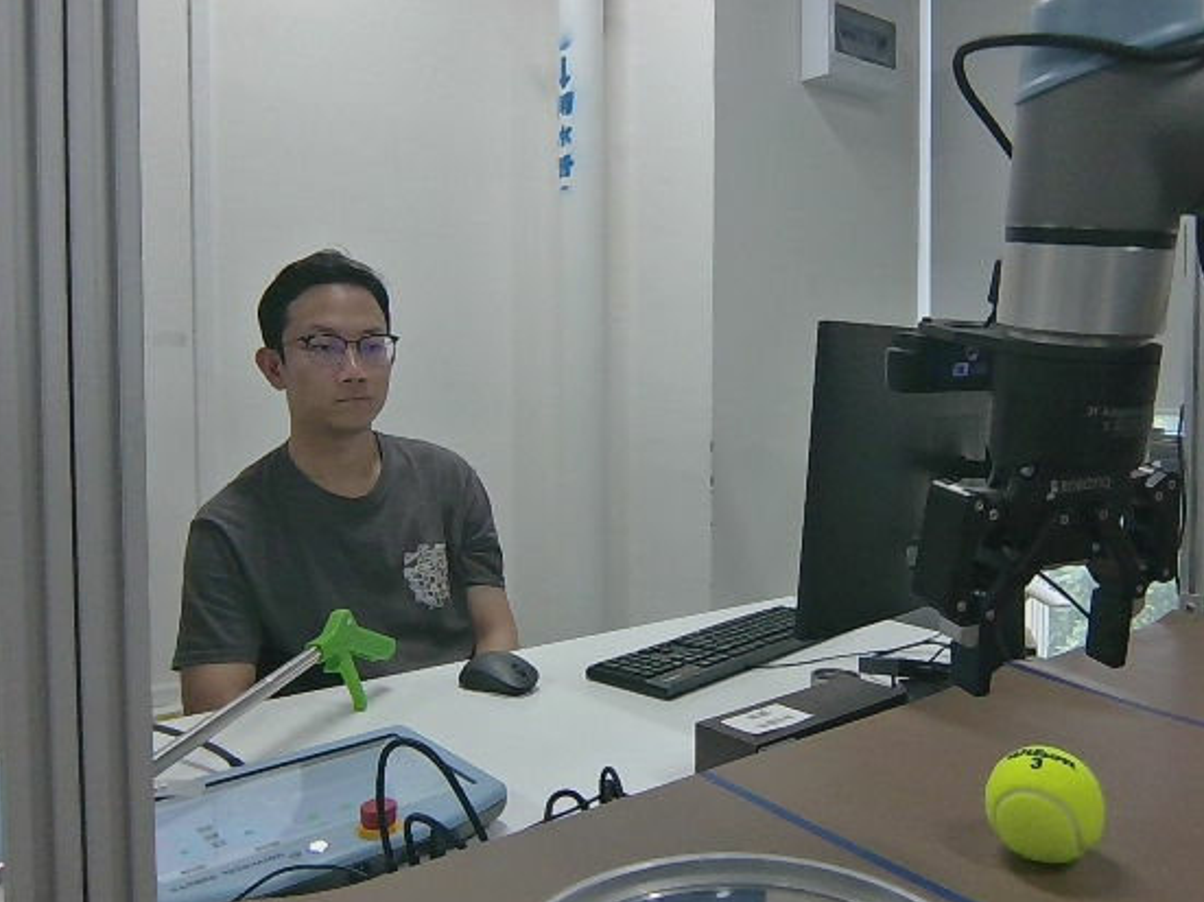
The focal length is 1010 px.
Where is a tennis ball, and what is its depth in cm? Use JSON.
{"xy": [1043, 800], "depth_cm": 59.7}
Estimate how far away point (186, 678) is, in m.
1.33
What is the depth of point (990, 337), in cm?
48.4
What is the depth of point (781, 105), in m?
2.52
